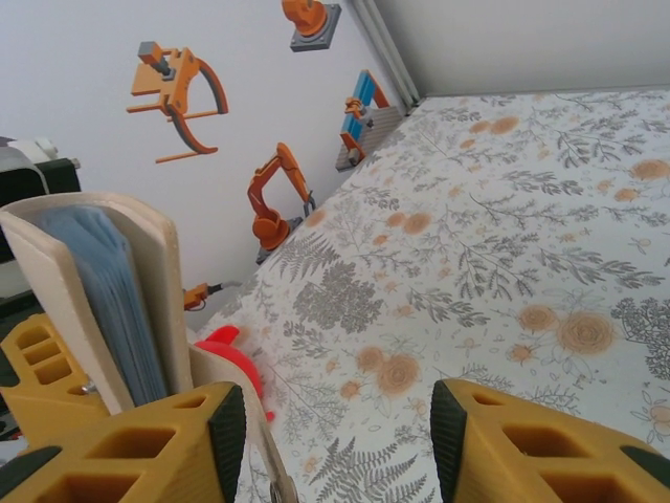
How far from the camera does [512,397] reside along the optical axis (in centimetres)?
8.0

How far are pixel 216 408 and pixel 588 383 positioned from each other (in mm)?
332

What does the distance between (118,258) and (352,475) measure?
34.1 cm

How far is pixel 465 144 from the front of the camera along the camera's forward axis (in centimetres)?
62.6

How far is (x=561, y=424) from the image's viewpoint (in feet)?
0.227

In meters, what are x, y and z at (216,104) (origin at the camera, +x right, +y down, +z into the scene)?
(-0.200, -0.244, 0.685)

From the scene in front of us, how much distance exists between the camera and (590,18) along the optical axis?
540 mm

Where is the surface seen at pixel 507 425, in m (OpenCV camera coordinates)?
(0.029, 0.030, 0.070)

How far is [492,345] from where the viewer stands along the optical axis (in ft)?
1.253

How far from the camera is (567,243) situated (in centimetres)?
40.9

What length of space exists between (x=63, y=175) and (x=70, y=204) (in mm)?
65

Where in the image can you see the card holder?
(63,262)

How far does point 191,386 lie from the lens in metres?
0.122

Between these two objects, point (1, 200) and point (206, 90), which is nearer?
point (1, 200)

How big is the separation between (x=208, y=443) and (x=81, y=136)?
0.665 metres

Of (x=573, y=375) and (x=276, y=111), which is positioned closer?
(x=573, y=375)

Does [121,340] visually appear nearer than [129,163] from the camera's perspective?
Yes

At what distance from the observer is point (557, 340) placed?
1.155 feet
